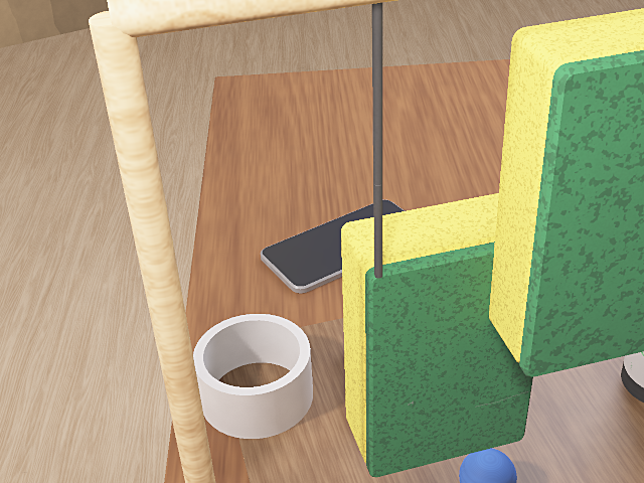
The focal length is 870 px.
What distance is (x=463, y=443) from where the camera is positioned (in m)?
0.351

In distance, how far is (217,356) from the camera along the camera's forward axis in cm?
71.1

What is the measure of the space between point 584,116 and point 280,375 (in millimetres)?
522

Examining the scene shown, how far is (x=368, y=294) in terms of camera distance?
0.959 ft

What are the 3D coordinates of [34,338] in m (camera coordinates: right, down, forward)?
(-0.628, 0.212, 1.891)

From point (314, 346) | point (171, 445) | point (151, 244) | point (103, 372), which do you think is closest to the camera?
point (151, 244)

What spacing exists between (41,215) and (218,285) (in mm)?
1593

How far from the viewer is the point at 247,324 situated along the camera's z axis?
711 millimetres

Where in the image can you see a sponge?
(427, 339)

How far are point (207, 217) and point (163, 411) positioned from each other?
2.888 feet

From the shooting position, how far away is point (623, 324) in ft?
0.943

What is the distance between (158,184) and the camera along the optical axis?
0.244 metres

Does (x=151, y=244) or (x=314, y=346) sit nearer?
(x=151, y=244)

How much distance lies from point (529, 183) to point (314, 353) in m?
0.504

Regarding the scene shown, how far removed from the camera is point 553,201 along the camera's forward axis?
24.9 cm

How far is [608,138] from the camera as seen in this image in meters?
0.241

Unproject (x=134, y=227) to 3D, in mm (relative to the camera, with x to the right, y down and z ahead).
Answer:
(-54, -4, 250)
